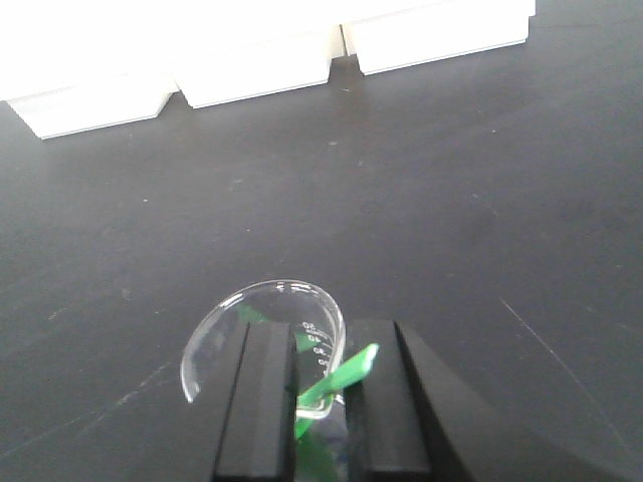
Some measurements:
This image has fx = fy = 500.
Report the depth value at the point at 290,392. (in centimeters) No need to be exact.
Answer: approx. 9 centimeters
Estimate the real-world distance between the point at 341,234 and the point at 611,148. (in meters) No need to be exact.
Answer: approx. 0.15 meters
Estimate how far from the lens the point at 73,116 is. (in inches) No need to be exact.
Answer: approx. 18 inches
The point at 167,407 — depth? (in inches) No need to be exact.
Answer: approx. 8 inches
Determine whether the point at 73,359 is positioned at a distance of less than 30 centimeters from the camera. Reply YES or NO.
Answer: YES
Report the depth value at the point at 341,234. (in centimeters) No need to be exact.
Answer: approx. 27 centimeters
